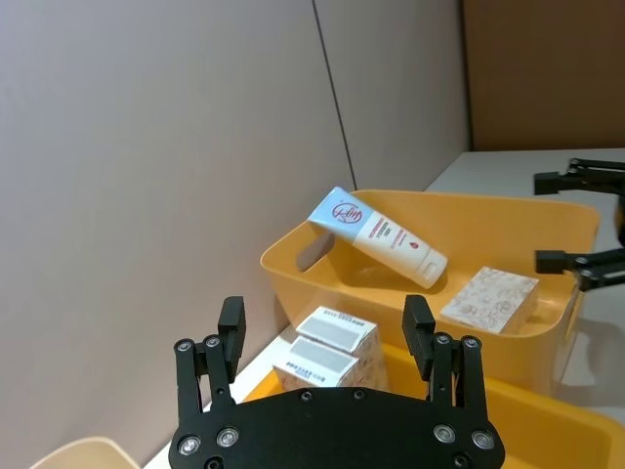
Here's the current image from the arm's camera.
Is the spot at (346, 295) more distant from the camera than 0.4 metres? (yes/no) No
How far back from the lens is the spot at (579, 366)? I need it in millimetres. 370 millimetres
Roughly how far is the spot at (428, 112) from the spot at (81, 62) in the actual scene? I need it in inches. 23.9 inches
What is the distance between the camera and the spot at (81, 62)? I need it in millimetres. 298 millimetres
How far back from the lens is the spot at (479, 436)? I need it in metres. 0.111 metres
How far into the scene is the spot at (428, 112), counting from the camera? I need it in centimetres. 73.8 centimetres
